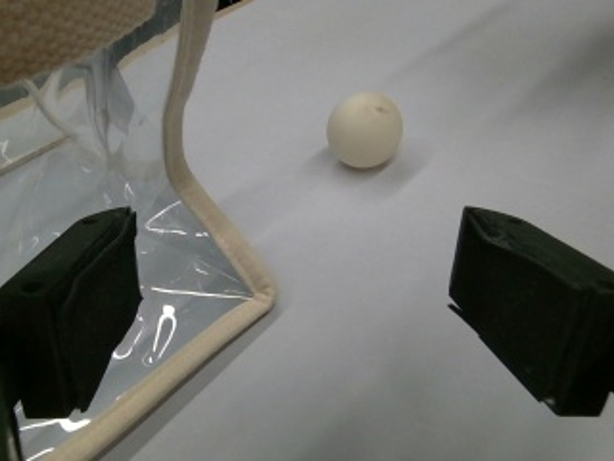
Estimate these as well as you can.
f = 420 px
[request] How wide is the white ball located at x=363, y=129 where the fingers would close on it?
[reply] 3.9 centimetres.
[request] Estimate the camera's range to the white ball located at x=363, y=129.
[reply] 21.1 centimetres.
